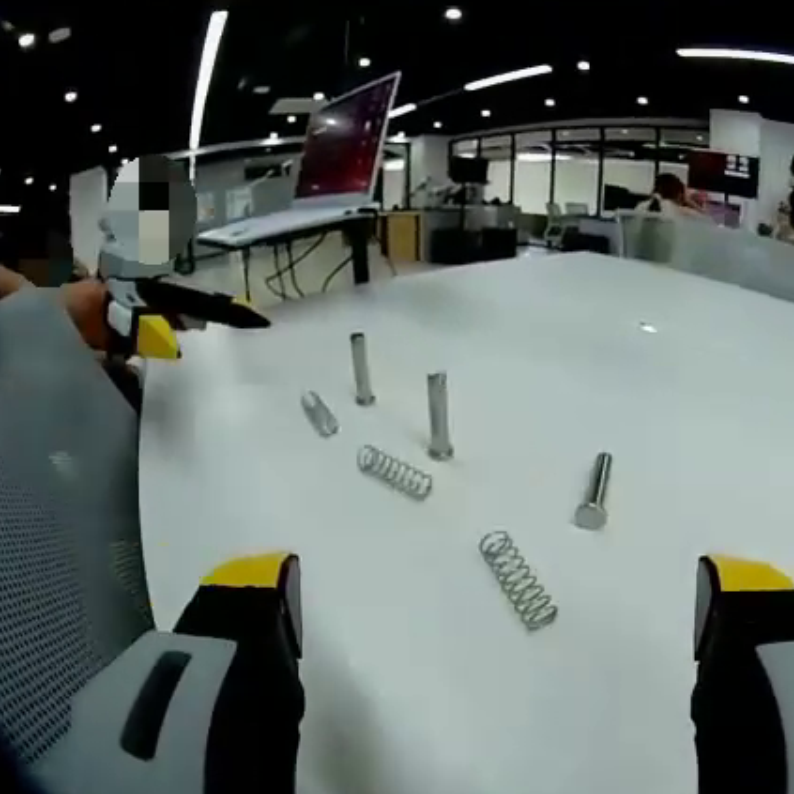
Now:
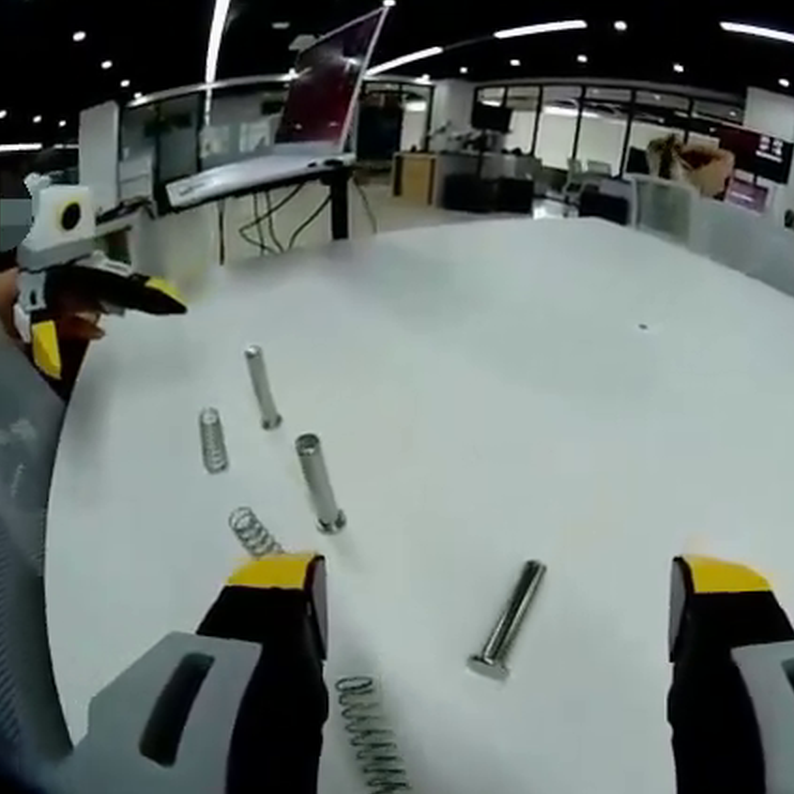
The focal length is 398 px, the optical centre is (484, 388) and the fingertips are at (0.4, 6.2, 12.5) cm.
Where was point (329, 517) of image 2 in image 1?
[440, 447]
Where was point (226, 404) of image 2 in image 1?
[320, 391]
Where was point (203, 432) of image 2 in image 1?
[308, 409]
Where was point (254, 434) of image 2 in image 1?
[353, 409]
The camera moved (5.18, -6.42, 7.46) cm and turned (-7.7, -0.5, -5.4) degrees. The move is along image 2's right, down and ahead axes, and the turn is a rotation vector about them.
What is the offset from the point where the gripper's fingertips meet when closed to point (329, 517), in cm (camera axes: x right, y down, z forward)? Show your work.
Same point in image 1: (440, 447)
Lens distortion: too large to triangulate
Estimated depth ≈ 18.0 cm
Right of the camera ≈ -7.7 cm
Down from the camera ≈ 6.4 cm
Offset = (right, down, depth) - fingertips = (-7.7, 6.4, 18.0) - (0.4, 6.2, 12.5) = (-8.1, 0.2, 5.5) cm
Would closing now pinch that exact spot? no
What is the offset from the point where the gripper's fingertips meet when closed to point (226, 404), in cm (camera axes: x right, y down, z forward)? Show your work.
Same point in image 1: (320, 391)
Lens distortion: too large to triangulate
Estimated depth ≈ 25.5 cm
Right of the camera ≈ -19.6 cm
Down from the camera ≈ 1.2 cm
Offset = (right, down, depth) - fingertips = (-19.6, 1.2, 25.5) - (0.4, 6.2, 12.5) = (-20.0, -5.0, 13.0) cm
Would closing now pinch that exact spot? no
